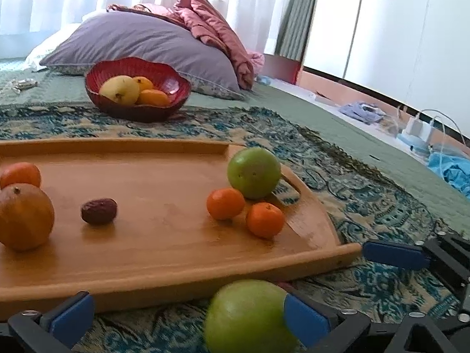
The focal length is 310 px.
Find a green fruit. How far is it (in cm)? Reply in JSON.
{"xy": [254, 170], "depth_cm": 31.9}
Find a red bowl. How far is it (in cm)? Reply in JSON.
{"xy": [163, 76], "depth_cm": 64.5}
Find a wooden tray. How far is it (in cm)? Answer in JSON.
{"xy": [163, 250], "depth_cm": 25.1}
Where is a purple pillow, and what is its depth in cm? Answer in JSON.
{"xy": [112, 34], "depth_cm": 89.2}
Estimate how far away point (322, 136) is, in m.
0.744
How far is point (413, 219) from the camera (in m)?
0.409
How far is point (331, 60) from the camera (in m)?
1.403
